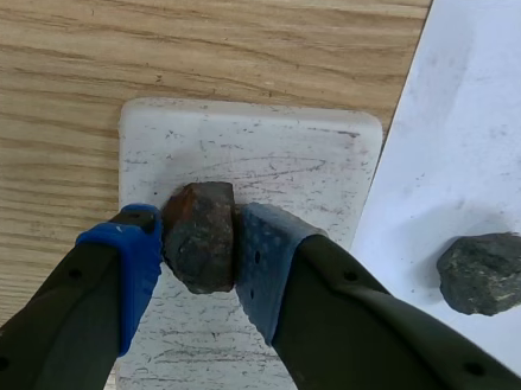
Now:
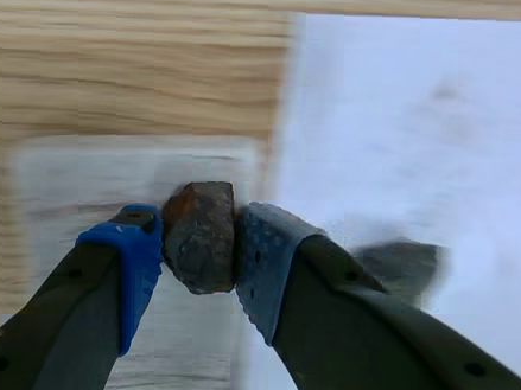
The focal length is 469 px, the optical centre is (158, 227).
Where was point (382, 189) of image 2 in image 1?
[496, 178]
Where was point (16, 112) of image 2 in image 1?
[126, 70]
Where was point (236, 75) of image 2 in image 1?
[362, 45]
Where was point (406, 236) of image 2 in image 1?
[517, 231]
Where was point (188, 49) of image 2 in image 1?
[315, 14]
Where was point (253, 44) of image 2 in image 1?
[386, 13]
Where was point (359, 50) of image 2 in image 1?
[500, 25]
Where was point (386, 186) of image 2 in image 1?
[500, 176]
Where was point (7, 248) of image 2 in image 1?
[97, 211]
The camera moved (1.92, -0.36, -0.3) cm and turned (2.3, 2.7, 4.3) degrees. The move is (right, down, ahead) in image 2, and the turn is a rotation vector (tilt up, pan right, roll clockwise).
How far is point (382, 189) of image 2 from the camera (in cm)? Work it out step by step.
Match in image 1: (496, 178)
Lens distortion: too large to triangulate
Estimated depth ≈ 12.5 cm
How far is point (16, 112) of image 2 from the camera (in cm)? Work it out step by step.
Match in image 1: (126, 70)
Lens distortion: small
Corrected for the turn = (126, 70) rotated by (-2.3, -2.7, -4.3) degrees = (93, 94)
Parallax in x = 93 - 16 = 77 px
Pixels from centre = 93 - 158 = -65 px
Depth = (focal length × move right - pixels from centre × move ahead) / parallax = (469 × 1.92 - (-65) × (-0.3)) / 77 = (900.48 - 19.5) / 77 = 880.98 / 77 = 11.4 cm
